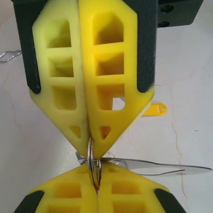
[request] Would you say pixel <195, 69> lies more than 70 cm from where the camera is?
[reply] no
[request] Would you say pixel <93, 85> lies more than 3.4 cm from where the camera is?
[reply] yes
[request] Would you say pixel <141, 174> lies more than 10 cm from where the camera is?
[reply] yes
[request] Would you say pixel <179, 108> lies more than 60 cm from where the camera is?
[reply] no
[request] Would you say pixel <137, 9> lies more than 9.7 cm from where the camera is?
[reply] no
